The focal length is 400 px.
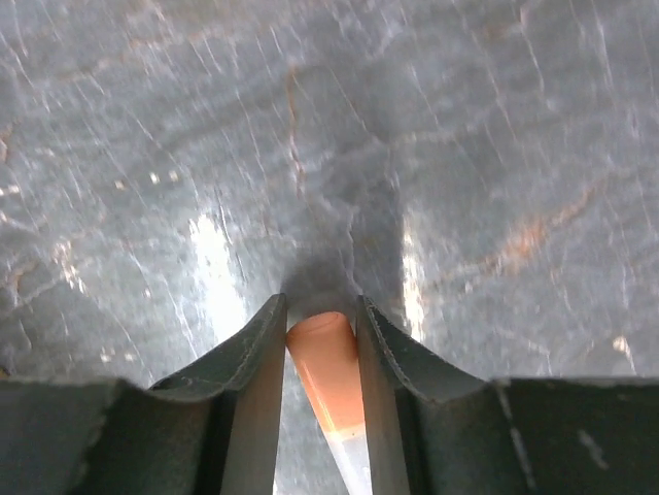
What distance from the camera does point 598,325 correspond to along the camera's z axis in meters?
0.149

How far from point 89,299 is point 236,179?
77 mm

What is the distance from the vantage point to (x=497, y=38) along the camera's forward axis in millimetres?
130

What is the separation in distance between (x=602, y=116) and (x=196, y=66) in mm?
138

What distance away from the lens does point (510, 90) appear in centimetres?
13.3

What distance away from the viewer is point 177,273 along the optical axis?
15.4 centimetres

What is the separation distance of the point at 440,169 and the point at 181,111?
9.3cm

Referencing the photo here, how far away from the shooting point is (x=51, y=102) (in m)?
0.142

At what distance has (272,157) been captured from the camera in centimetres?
14.2

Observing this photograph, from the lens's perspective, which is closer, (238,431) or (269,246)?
(238,431)

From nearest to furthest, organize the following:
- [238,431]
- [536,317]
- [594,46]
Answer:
[238,431] → [594,46] → [536,317]

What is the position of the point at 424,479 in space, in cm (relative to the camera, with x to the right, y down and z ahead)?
(1.4, 3.4, 5.8)

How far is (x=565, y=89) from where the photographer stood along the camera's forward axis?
0.132 meters

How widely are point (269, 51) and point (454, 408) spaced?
12.8cm

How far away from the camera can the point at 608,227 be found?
5.57 inches

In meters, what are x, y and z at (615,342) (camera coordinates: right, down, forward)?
(0.109, 0.036, 0.150)

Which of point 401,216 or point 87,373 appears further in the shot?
point 87,373

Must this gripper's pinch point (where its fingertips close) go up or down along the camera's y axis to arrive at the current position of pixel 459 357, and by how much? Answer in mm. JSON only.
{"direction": "down", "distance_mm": 21}

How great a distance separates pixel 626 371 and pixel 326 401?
0.116m

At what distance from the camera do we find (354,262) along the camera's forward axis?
149 millimetres

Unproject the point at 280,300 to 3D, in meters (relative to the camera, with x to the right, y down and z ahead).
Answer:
(-0.016, 0.018, 0.139)

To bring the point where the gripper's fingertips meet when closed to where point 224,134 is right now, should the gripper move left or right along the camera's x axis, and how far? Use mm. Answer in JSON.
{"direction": "left", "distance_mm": 34}

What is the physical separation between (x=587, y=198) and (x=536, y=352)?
6.0cm

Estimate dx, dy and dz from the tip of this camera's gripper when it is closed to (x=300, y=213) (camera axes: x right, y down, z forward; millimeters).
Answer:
(-8, -33, -3)

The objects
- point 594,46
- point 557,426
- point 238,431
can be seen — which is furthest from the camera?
point 594,46

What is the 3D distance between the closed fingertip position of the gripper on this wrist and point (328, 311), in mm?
6

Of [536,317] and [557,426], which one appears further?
[536,317]
